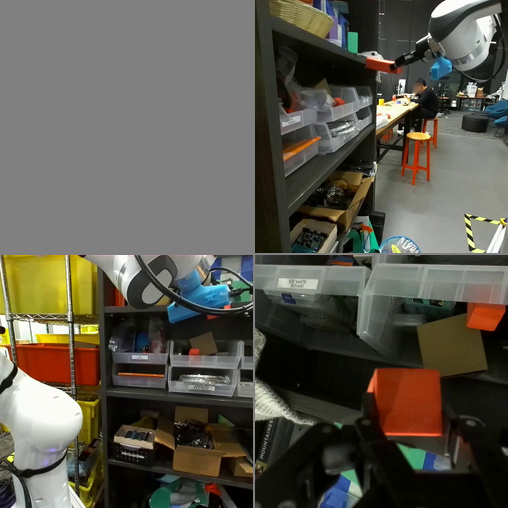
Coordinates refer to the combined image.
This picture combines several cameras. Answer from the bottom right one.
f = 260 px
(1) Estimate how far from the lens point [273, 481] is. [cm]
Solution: About 8.3 centimeters from the camera.
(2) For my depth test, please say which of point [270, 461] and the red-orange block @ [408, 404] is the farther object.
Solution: That's point [270, 461].
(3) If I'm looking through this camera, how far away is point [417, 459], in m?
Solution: The depth is 0.323 meters.
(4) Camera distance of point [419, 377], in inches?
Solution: Approximately 6.0 inches.
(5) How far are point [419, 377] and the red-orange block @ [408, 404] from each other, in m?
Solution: Straight line: 0.018 meters.
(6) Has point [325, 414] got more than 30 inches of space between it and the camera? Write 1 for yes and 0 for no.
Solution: 0
